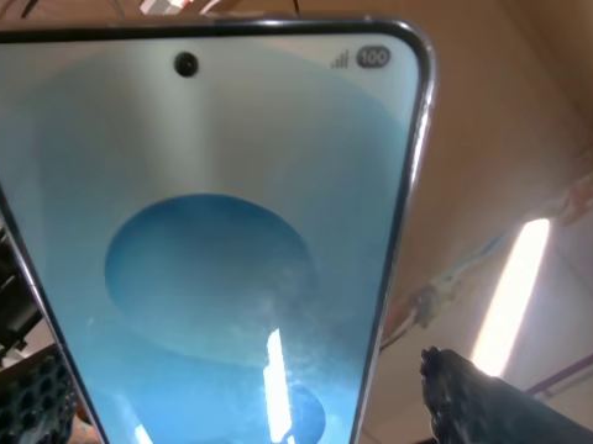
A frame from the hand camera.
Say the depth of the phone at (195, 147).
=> approx. 6.5 cm
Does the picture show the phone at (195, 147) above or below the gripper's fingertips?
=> above
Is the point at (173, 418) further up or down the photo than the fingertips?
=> down
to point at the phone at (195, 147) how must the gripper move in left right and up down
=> 1.0 cm to the left, 5.5 cm up
